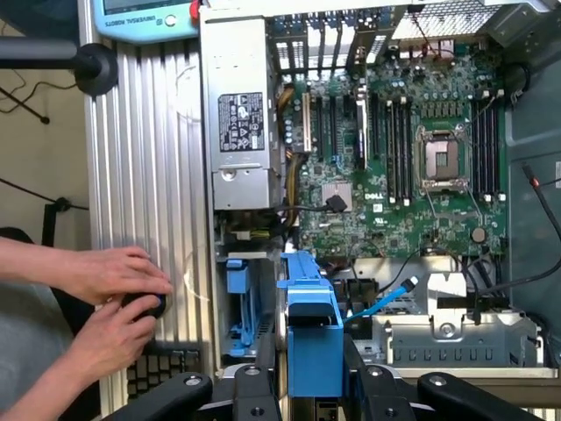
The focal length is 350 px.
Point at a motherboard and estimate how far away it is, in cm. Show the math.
Pixel: (401, 138)
Edge pixels: (391, 57), (399, 256)
Size in the image = √((399 − 391)² + (256 − 57)²) = 199 px
Physical size ≈ 29.6 cm
Distance = focal length × physical size / size in the image = 350 × 29.6 / 199 = 52.1 cm
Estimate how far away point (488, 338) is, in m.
0.434
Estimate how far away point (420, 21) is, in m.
0.410
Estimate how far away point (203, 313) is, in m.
0.574
